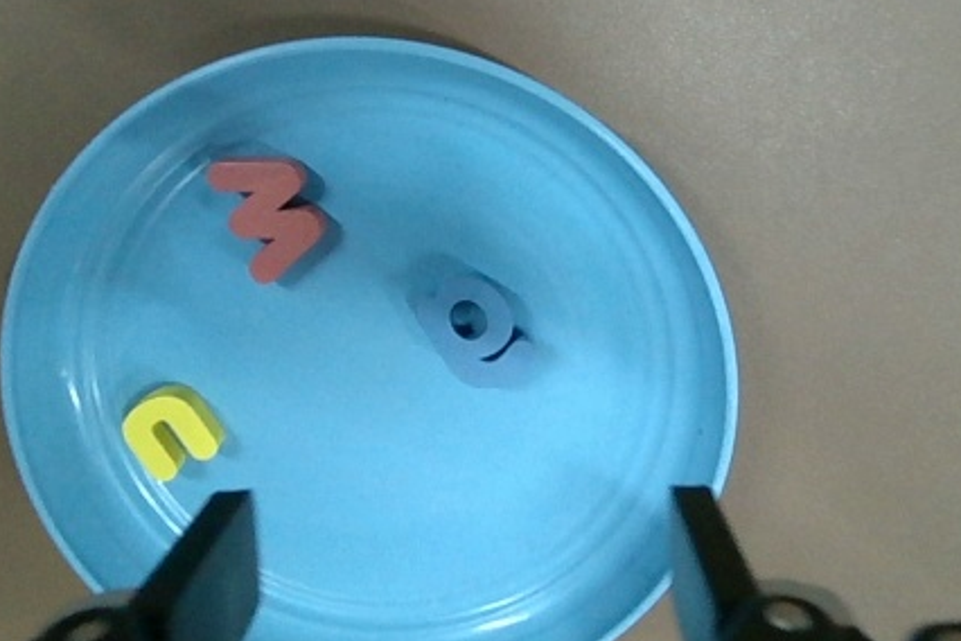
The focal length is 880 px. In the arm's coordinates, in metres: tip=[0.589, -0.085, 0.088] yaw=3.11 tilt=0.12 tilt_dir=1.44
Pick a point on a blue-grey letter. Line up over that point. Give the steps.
Blue-grey letter: pixel (465, 323)
Going straight down, the gripper lands at: (483, 338)
Offset right in the picture ≈ -0.005 m
Offset up in the picture ≈ 0.004 m
Picture right, in the arm's axes = (cos(yaw), sin(yaw)) = (cos(3.11), sin(3.11)) = (-1.000, 0.032)
Picture up, in the arm's axes = (-sin(yaw), cos(yaw)) = (-0.032, -1.000)
Move = offset right * picture right + offset up * picture up = -0.005 * (-1.000, 0.032) + 0.004 * (-0.032, -1.000) = (0.005, -0.004) m
New position = tip + move = (0.589, -0.085) + (0.005, -0.004) = (0.594, -0.089) m
Distance to move = sqrt(0.005^2 + (-0.004)^2) = 0.006 m
Lined up before the move (within 0.02 m)? 0.006 < 0.02, so yes
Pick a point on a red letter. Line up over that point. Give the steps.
Red letter: pixel (267, 220)
Going straight down, the gripper lands at: (483, 338)
Offset right in the picture ≈ -0.057 m
Offset up in the picture ≈ 0.035 m
Picture right, in the arm's axes = (cos(yaw), sin(yaw)) = (cos(3.11), sin(3.11)) = (-1.000, 0.032)
Picture up, in the arm's axes = (-sin(yaw), cos(yaw)) = (-0.032, -1.000)
Move = offset right * picture right + offset up * picture up = -0.057 * (-1.000, 0.032) + 0.035 * (-0.032, -1.000) = (0.056, -0.037) m
New position = tip + move = (0.589, -0.085) + (0.056, -0.037) = (0.645, -0.122) m
Distance to move = sqrt(0.056^2 + (-0.037)^2) = 0.067 m
Lined up before the move (within 0.02 m)? 0.067 >= 0.02, so no
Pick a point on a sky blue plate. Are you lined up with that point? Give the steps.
Sky blue plate: pixel (585, 215)
Going straight down, the gripper lands at: (483, 338)
Offset right in the picture ≈ 0.028 m
Offset up in the picture ≈ 0.036 m
Picture right, in the arm's axes = (cos(yaw), sin(yaw)) = (cos(3.11), sin(3.11)) = (-1.000, 0.032)
Picture up, in the arm's axes = (-sin(yaw), cos(yaw)) = (-0.032, -1.000)
Move = offset right * picture right + offset up * picture up = 0.028 * (-1.000, 0.032) + 0.036 * (-0.032, -1.000) = (-0.029, -0.035) m
New position = tip + move = (0.589, -0.085) + (-0.029, -0.035) = (0.560, -0.120) m
Distance to move = sqrt((-0.029)^2 + (-0.035)^2) = 0.045 m
Lined up (within 0.02 m)? 0.045 >= 0.02, so no
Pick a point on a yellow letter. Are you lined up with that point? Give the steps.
Yellow letter: pixel (172, 432)
Going straight down, the gripper lands at: (483, 338)
Offset right in the picture ≈ -0.091 m
Offset up in the picture ≈ -0.029 m
Picture right, in the arm's axes = (cos(yaw), sin(yaw)) = (cos(3.11), sin(3.11)) = (-1.000, 0.032)
Picture up, in the arm's axes = (-sin(yaw), cos(yaw)) = (-0.032, -1.000)
Move = offset right * picture right + offset up * picture up = -0.091 * (-1.000, 0.032) + (-0.029) * (-0.032, -1.000) = (0.092, 0.026) m
New position = tip + move = (0.589, -0.085) + (0.092, 0.026) = (0.681, -0.059) m
Distance to move = sqrt(0.092^2 + 0.026^2) = 0.096 m
Lined up (within 0.02 m)? 0.096 >= 0.02, so no
